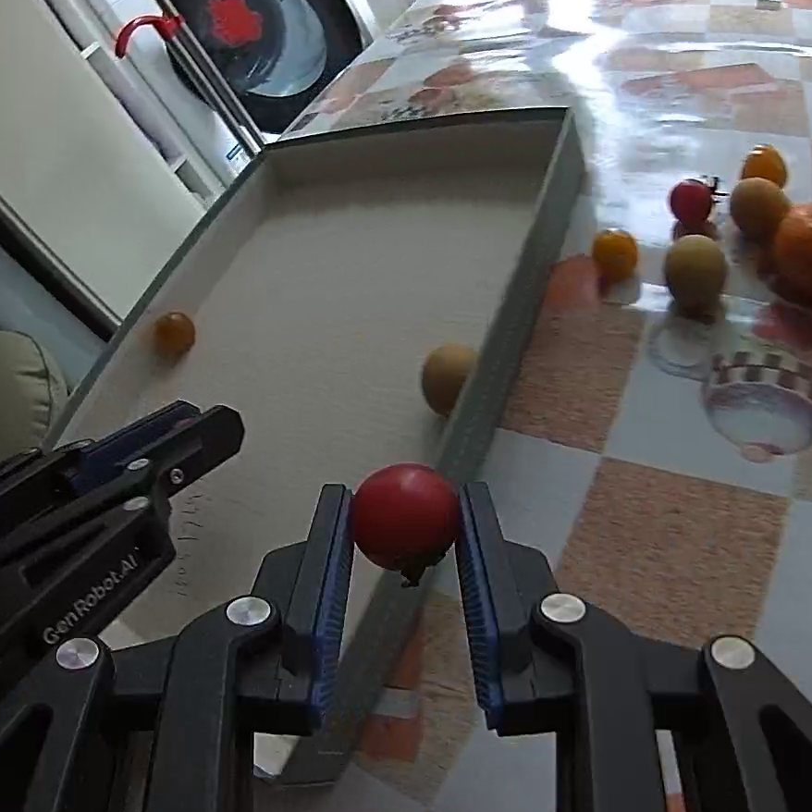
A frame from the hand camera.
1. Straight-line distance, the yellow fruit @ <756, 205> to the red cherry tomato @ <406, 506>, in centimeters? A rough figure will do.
19 centimeters
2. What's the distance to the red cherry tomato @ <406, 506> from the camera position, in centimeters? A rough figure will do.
10 centimeters
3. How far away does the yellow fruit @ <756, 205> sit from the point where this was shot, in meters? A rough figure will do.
0.19 meters
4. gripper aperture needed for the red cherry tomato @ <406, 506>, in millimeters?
20 millimeters
